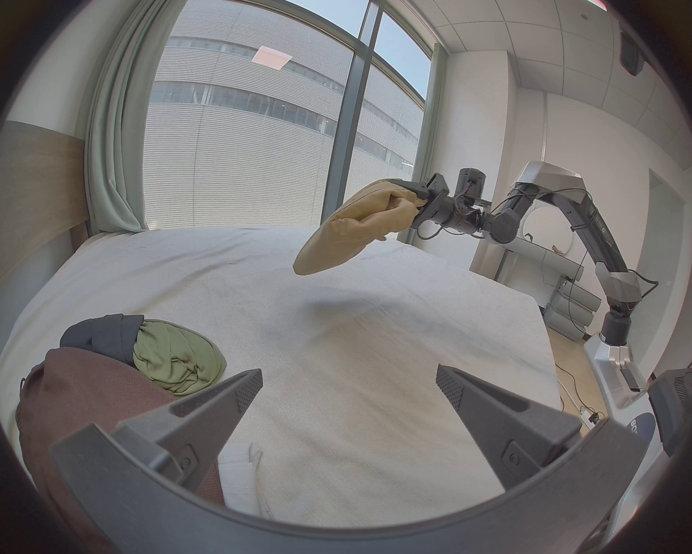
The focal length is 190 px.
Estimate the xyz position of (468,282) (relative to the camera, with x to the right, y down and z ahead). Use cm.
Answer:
(56.5, 2.4, 76.9)

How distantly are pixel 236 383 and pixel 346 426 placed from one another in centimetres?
17.7

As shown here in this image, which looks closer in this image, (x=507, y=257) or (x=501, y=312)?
(x=501, y=312)

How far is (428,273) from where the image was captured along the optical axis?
0.78m

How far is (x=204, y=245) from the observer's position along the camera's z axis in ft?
1.94

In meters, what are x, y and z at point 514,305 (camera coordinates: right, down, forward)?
(0.716, 0.119, 0.621)

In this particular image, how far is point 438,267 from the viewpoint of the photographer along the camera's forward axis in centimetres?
91.3

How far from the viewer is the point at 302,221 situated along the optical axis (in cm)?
147.2

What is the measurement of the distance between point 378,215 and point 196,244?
70.3 cm

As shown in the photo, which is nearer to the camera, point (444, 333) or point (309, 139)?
point (444, 333)

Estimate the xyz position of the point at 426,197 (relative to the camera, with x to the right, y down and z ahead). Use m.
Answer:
(0.137, -0.136, 0.288)

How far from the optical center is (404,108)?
150.9cm

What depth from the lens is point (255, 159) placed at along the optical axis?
1.01 meters

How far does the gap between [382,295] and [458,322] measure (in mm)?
218

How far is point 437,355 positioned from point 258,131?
4.742ft

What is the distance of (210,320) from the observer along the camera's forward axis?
283mm

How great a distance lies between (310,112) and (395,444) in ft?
5.61

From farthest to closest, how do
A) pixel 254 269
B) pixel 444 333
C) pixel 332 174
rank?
pixel 332 174 > pixel 254 269 > pixel 444 333

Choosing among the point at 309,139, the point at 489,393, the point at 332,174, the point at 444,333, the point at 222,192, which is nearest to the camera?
the point at 489,393

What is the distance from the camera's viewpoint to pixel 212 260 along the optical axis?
0.49m

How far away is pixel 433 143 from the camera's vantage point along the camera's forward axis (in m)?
1.65

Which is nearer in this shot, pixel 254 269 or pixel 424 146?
pixel 254 269

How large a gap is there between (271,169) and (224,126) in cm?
41.9
